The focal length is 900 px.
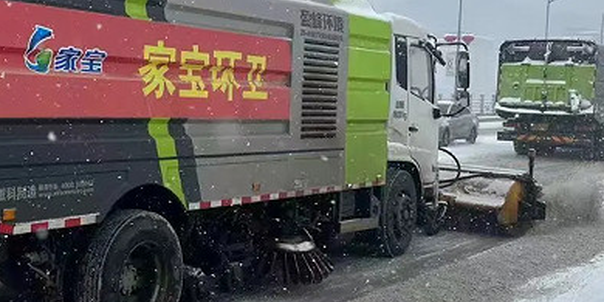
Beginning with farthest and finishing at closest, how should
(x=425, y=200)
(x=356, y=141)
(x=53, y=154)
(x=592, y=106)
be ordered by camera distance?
(x=592, y=106), (x=425, y=200), (x=356, y=141), (x=53, y=154)

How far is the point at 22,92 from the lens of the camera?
4.84 metres

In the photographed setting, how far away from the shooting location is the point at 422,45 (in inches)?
386

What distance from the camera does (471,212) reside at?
1140 cm

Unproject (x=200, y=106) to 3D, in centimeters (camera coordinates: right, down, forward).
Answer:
(-71, -31, 625)

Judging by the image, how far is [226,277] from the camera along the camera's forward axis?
23.3 feet

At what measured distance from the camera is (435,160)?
407 inches

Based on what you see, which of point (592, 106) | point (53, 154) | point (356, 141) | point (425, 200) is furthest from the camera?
point (592, 106)

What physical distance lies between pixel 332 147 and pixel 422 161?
90.2 inches

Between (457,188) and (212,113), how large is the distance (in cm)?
622

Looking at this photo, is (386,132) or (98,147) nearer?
(98,147)

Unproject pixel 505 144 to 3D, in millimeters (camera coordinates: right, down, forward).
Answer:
(6284, -218, 29081)

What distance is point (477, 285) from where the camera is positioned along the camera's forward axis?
8404 millimetres

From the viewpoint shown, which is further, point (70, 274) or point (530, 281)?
point (530, 281)

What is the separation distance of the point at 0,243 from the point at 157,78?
1.53 metres

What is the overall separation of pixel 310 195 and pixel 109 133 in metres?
2.76

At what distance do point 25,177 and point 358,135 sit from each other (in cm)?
412

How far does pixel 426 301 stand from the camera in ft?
25.2

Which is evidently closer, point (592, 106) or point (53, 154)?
point (53, 154)

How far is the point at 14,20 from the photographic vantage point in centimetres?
473

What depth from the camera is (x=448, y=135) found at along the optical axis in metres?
26.5

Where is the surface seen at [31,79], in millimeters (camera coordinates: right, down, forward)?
(-1514, -398, 4888)

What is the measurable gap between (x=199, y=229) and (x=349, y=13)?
2.61m
